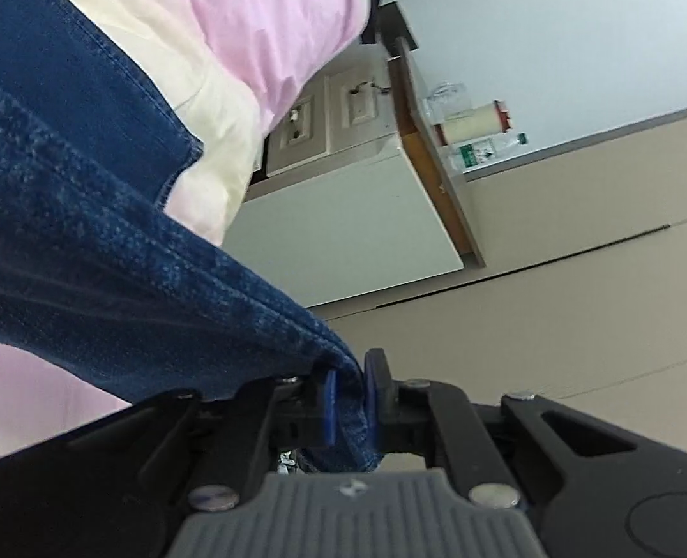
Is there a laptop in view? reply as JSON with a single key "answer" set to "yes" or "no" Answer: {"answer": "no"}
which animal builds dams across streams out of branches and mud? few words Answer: The beaver
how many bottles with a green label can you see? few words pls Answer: One bottle
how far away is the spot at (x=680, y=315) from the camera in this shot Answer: Its depth is about 107.7 cm.
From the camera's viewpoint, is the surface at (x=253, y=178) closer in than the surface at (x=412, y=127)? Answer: No.
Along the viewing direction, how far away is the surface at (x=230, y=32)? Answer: The camera is 48.7 cm from the surface at (x=230, y=32).
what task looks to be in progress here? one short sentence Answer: The gripper is picking up or moving a piece of blue denim clothing over a bed.
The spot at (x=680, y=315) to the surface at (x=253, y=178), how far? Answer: Around 120.1 cm.
